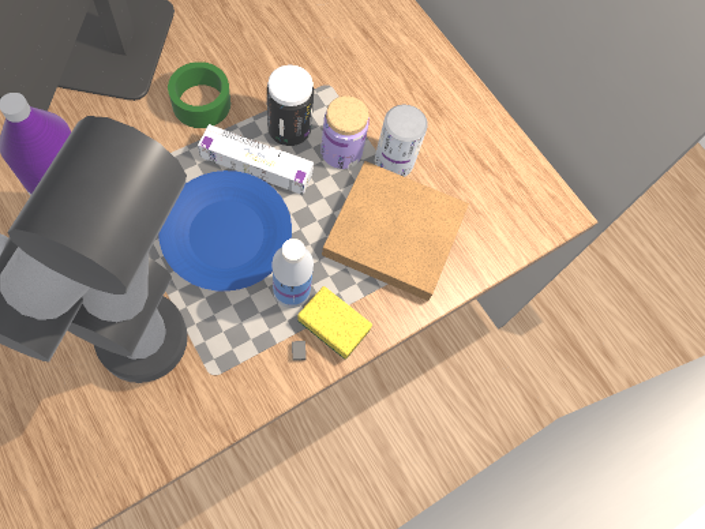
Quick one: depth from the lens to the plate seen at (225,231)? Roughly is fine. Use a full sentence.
The plate seen at (225,231) lies at roughly 106 cm from the camera.
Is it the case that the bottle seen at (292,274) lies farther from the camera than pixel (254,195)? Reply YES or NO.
NO
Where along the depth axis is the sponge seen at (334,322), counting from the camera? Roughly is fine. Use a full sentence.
The distance from the camera to the sponge seen at (334,322) is 99 cm.
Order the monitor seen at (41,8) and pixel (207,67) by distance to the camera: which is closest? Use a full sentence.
Comparing the monitor seen at (41,8) with pixel (207,67), the nearer to the camera is the monitor seen at (41,8).
